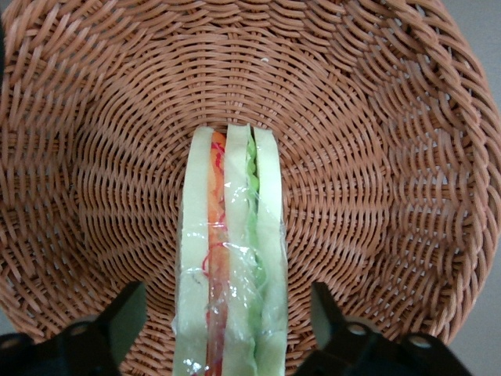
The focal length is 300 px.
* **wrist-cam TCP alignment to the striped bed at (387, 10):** striped bed not visible
* **basket position in the image:** (376, 157)
